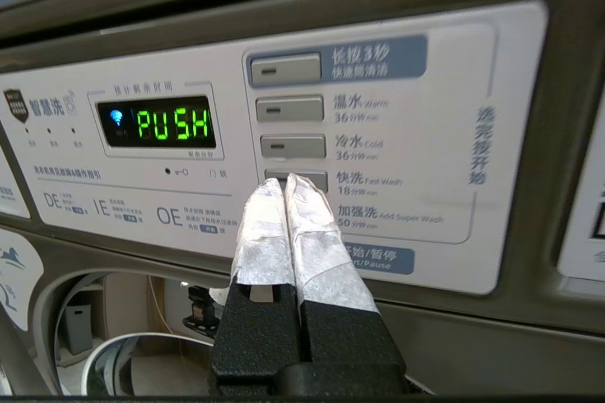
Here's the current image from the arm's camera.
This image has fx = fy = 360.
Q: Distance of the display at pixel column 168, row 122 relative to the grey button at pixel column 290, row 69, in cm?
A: Approx. 7.5 centimeters.
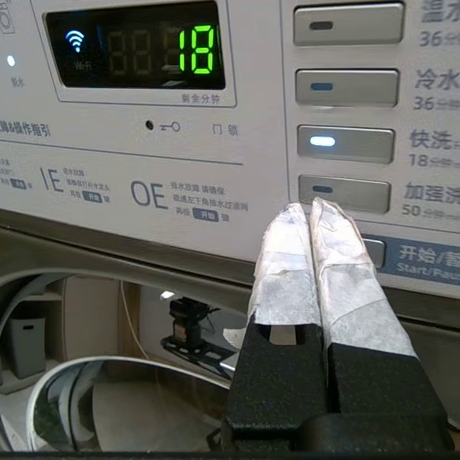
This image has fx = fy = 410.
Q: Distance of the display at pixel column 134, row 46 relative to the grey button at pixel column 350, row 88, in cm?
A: Approx. 7.9 centimeters.
